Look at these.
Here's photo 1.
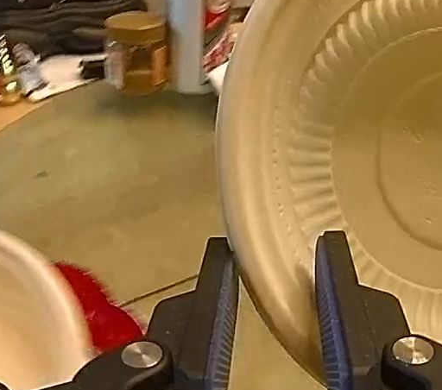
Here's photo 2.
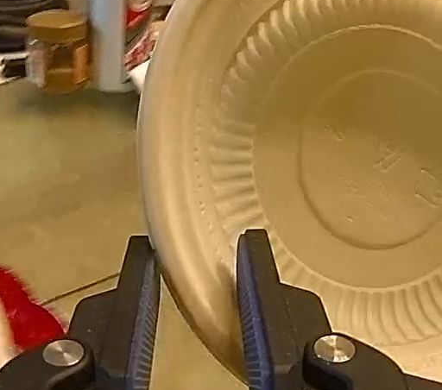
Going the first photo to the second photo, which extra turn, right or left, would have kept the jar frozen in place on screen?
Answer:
left
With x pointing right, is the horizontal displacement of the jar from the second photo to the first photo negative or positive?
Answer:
positive
